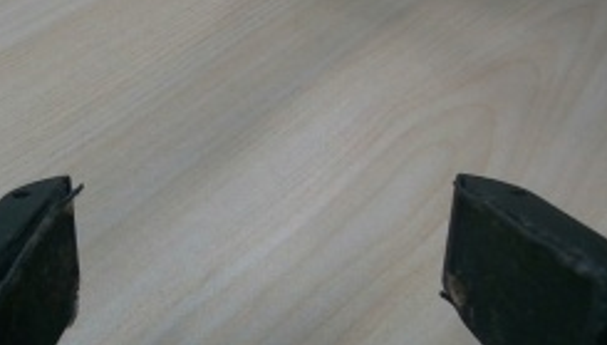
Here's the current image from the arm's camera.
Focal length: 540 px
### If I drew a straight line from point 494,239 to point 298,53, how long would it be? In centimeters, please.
Roughly 12.0cm.

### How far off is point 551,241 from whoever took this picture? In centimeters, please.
Roughly 7.7cm.

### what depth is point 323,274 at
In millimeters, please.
Roughly 141mm.

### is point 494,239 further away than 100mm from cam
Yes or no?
No.

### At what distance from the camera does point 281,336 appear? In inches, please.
Roughly 5.1in.

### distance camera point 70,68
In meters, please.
Roughly 0.169m.

